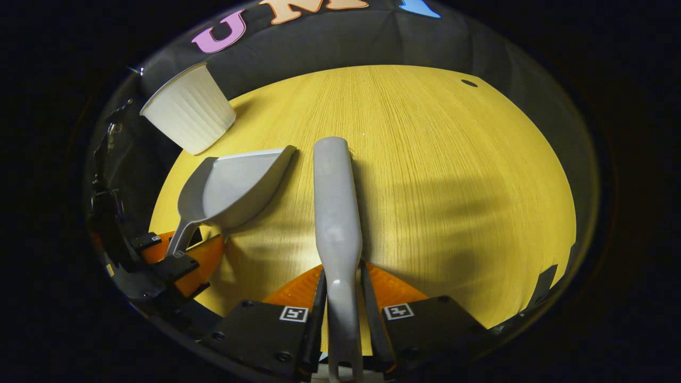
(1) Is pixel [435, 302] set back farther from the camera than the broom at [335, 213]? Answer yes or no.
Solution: No
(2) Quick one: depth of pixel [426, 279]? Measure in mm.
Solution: 136 millimeters
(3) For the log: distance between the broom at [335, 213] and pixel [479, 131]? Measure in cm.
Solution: 28.7 centimeters
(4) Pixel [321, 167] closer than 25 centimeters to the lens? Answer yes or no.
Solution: Yes
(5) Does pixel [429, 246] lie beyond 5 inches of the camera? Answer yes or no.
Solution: Yes
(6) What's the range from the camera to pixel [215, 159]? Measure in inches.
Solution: 10.9 inches
